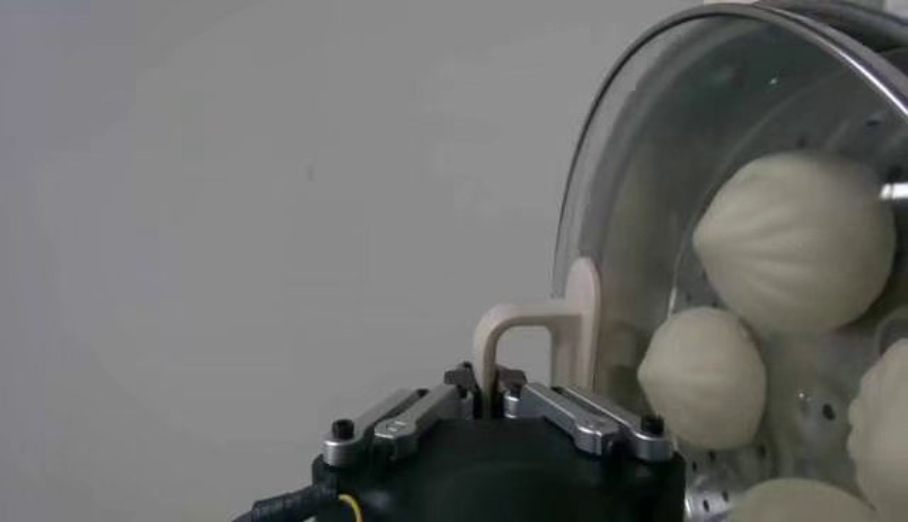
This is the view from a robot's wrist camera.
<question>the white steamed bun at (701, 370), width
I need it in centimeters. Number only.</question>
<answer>6.1</answer>
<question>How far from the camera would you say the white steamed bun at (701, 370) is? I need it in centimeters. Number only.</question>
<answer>23.8</answer>
